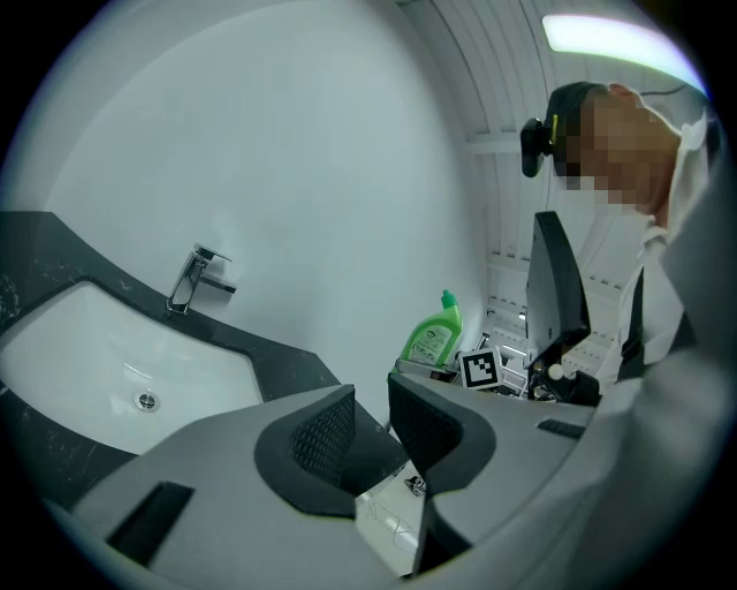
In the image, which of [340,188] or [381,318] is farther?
[381,318]

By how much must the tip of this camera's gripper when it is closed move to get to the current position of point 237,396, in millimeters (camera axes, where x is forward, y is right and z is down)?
(137, -252, 139)

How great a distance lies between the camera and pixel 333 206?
562 mm

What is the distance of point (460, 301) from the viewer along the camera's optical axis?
1.849 metres

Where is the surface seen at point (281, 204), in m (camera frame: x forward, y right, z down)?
(0.448, -0.261, -0.259)

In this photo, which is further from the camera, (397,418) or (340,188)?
(340,188)

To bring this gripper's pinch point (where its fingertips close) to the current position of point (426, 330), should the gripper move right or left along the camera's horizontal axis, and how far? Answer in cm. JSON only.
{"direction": "right", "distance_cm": 10.5}

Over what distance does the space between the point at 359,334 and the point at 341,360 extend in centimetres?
15.3

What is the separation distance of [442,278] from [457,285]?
42.4 cm

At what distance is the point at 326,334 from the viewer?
0.703 metres

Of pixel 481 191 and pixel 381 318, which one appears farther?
pixel 481 191

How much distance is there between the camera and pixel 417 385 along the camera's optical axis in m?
0.090

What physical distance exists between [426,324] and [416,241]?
2.369ft

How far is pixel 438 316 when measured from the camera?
33.6 cm

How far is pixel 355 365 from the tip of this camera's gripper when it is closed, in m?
0.856

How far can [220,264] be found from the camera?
38.4cm

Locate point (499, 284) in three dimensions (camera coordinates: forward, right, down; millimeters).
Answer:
(2944, 2511, -165)

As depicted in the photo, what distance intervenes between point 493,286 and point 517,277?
28.01 inches

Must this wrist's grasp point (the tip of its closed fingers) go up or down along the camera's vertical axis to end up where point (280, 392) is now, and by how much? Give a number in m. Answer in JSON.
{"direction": "down", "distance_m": 0.164}

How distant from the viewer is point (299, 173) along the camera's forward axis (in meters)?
0.450

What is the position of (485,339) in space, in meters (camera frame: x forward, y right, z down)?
(2.238, 1.685, 0.687)

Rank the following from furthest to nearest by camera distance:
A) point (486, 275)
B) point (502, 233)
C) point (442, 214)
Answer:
point (486, 275)
point (502, 233)
point (442, 214)

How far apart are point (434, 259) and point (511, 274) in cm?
239.6

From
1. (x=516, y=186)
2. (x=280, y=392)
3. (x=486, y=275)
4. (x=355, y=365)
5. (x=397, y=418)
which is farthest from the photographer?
(x=486, y=275)

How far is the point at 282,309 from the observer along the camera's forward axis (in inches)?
21.50

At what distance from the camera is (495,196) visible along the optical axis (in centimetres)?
154.2

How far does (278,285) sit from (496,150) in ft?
5.842
